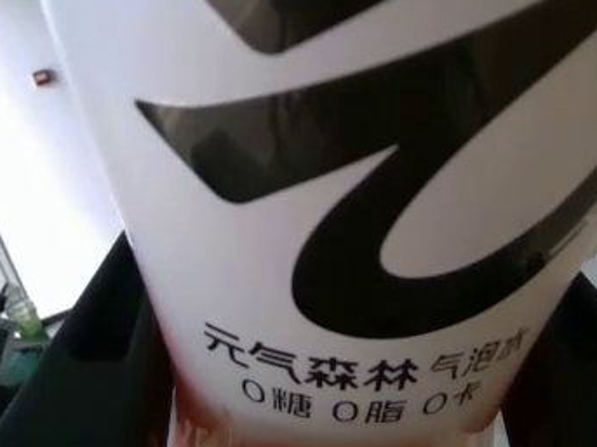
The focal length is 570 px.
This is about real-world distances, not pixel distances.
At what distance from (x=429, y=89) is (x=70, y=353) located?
0.062 metres

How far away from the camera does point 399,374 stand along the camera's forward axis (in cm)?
6.9

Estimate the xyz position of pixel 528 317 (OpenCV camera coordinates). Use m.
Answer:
(0.028, 0.011, 0.070)

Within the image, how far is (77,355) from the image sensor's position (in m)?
0.080

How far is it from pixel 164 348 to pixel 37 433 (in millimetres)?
23

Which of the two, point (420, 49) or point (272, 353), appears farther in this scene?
point (272, 353)

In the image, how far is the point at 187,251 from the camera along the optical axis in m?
0.061

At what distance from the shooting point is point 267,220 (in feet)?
0.179

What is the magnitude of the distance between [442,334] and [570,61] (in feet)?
0.109

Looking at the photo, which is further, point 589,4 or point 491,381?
point 491,381

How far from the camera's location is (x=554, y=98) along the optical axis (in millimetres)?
47

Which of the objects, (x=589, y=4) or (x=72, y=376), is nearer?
(x=589, y=4)

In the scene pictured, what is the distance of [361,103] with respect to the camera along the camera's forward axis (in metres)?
0.046

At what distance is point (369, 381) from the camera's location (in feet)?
0.230

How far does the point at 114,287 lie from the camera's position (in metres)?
0.091

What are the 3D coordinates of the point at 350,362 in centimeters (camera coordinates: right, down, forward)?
(0.6, 1.7, 6.8)

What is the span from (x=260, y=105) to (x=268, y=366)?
36 millimetres

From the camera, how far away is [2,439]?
0.221 feet

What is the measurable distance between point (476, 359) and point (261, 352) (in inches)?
1.04

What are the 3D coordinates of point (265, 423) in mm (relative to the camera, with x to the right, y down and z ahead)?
(-5, 28, 79)
